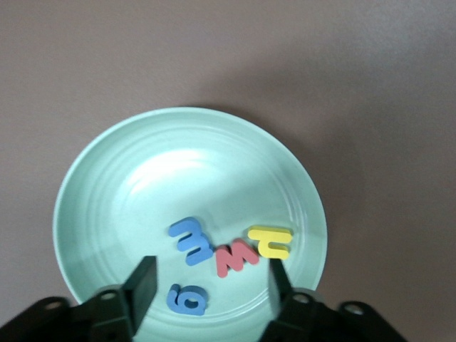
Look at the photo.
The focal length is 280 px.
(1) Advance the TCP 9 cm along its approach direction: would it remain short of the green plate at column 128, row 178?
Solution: no
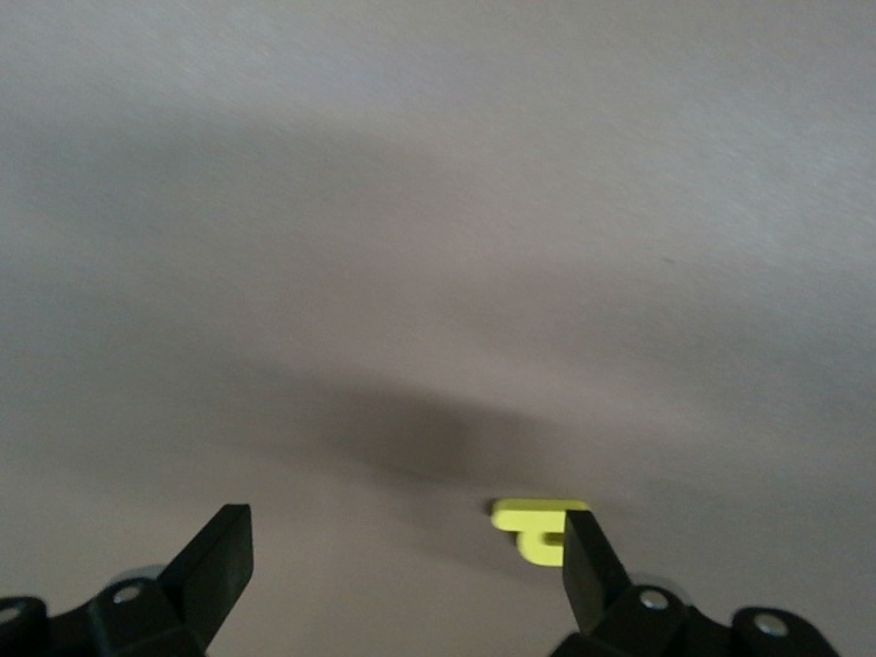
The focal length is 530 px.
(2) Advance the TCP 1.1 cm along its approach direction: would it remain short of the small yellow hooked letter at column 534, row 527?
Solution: yes
